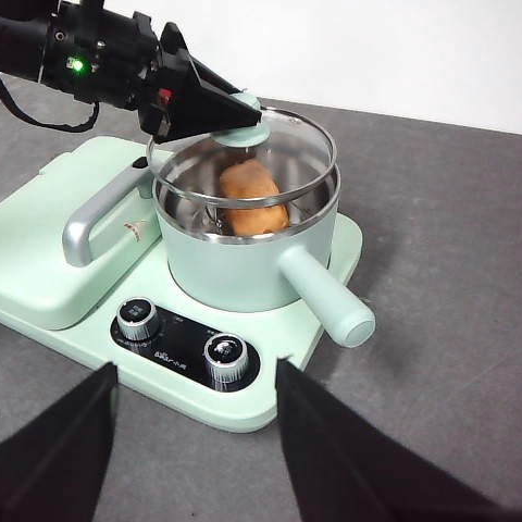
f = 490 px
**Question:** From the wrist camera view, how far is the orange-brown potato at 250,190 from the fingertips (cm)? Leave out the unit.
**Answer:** 29.7

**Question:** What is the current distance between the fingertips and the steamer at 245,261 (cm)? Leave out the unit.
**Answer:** 25.0

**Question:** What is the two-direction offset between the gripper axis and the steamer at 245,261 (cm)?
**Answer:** 3.9 right / 6.3 down

